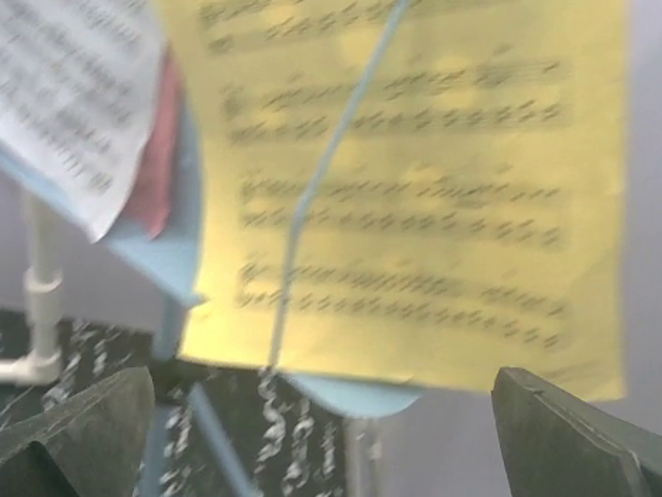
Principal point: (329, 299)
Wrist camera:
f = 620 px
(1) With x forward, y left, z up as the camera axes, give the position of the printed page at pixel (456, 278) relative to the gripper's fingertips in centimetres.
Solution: (10.7, -5.4, 2.8)
